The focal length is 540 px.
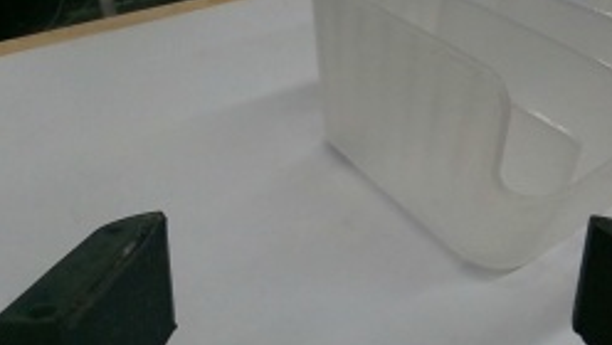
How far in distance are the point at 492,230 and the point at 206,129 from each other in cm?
16.8

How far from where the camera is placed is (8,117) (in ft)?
1.024

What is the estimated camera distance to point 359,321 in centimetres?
20.5

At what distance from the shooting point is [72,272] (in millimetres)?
75

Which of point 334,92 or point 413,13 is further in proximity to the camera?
point 413,13

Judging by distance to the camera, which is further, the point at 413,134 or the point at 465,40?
the point at 465,40

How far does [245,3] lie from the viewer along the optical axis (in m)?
0.432

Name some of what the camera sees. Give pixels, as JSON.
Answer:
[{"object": "clear plastic tray", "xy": [489, 80]}]

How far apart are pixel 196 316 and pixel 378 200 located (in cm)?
10.3

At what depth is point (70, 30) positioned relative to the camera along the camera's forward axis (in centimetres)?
39.5

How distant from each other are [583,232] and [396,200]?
0.284ft

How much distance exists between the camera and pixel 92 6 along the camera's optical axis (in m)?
1.654

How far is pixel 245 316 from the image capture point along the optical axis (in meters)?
0.207

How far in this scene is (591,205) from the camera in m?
0.224

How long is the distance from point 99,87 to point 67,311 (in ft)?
0.975

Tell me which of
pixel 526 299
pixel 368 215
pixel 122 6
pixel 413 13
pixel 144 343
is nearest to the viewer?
pixel 144 343

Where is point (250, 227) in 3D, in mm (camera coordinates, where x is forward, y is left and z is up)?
(245, 25, -26)

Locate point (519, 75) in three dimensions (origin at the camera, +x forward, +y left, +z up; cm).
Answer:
(27.3, -10.9, 4.9)
